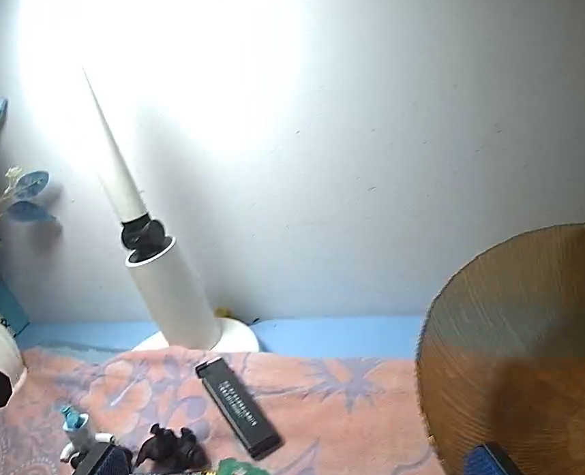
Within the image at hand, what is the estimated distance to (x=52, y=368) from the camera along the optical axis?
40.5 cm

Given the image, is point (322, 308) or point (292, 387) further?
point (322, 308)

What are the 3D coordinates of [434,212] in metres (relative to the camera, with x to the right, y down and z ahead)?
(0.108, -0.022, 0.308)

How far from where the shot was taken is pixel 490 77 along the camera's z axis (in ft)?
0.814

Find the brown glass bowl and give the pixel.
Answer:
[508,322]

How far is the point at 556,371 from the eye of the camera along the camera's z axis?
9.31 inches

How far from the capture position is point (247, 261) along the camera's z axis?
0.389 m

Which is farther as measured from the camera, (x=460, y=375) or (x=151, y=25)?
(x=151, y=25)

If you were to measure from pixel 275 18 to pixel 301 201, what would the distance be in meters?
0.149

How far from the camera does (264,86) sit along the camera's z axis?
305 millimetres

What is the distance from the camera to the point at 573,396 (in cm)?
21.5

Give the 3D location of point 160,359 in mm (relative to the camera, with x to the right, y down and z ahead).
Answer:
(-116, 103, 341)

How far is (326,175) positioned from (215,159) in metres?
0.095

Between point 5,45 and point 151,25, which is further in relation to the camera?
point 5,45

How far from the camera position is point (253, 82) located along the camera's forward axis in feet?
1.002

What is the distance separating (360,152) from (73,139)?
11.27 inches

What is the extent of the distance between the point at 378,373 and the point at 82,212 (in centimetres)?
35.6

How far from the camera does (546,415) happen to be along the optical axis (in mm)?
211
